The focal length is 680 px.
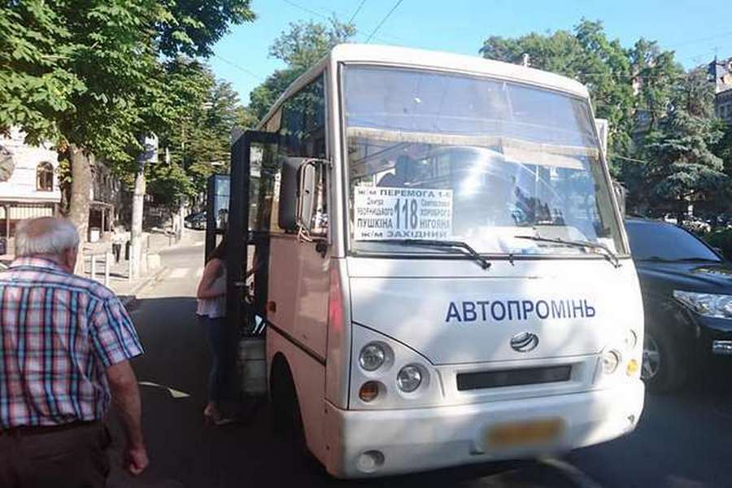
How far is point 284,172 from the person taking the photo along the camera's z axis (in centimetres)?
380

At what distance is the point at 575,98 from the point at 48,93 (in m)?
5.86

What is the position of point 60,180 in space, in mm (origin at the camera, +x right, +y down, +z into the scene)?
(-7637, -1597, 17000)

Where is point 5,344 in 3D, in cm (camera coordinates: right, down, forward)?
(-132, 37, 248)

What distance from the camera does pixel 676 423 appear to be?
567 centimetres

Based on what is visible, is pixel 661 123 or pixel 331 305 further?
pixel 661 123

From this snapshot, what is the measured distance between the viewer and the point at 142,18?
943 cm

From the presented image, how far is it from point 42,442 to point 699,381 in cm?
602

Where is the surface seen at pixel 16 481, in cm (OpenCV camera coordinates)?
(-124, 84, 242)

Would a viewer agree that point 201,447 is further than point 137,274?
No

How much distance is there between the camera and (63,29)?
8258mm

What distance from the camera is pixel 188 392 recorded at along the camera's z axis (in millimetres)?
6859

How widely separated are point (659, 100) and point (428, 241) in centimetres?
6172

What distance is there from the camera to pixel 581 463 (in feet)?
15.3

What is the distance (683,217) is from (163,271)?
29.7 metres

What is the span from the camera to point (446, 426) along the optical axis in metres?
3.53

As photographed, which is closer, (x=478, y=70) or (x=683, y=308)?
(x=478, y=70)

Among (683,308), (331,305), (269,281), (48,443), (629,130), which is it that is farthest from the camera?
(629,130)

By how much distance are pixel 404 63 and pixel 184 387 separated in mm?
4468

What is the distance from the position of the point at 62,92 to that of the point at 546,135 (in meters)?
6.08

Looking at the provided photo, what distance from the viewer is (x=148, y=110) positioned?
12078 mm

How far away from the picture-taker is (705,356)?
6.27 metres

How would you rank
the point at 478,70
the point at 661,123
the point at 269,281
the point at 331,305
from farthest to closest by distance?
the point at 661,123 → the point at 269,281 → the point at 478,70 → the point at 331,305
